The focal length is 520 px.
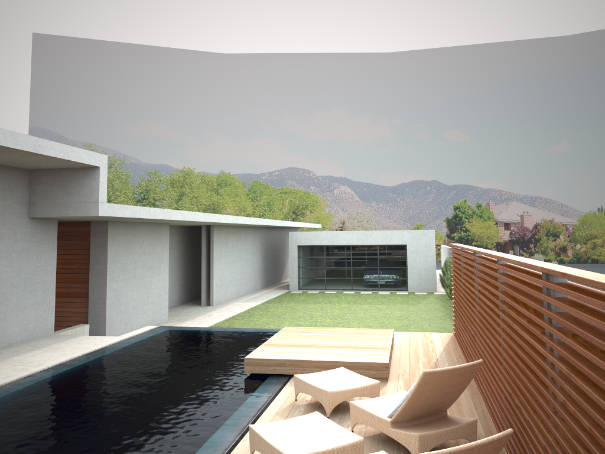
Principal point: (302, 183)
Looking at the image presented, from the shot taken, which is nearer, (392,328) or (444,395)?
(444,395)

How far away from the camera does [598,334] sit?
2383mm

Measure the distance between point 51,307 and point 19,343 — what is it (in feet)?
3.31

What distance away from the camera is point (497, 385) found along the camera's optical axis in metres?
5.14

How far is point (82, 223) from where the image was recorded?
1308cm

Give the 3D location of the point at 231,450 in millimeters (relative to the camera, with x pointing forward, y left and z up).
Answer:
(4880, 660, -2494)

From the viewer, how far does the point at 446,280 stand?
20.6 metres

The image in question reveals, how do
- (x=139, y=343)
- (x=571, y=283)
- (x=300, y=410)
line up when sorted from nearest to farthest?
(x=571, y=283), (x=300, y=410), (x=139, y=343)

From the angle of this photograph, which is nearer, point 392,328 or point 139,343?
point 139,343

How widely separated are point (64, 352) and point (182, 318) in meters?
7.58

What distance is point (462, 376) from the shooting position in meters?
4.59

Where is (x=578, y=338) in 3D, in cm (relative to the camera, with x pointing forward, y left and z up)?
(273, -144, -81)

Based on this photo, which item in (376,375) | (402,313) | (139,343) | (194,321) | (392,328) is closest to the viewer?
(376,375)

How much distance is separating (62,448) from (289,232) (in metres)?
20.2

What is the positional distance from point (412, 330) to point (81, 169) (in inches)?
359

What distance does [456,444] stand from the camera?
485 centimetres

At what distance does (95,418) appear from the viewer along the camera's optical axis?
223 inches

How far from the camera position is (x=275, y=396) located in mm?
6485

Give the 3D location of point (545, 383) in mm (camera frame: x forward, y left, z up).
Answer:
(3396, -1577, -1305)

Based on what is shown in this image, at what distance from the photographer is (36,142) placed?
8.13m

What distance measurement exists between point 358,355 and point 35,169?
23.1 ft

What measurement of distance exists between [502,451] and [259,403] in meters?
2.72

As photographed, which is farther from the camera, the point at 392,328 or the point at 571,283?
the point at 392,328
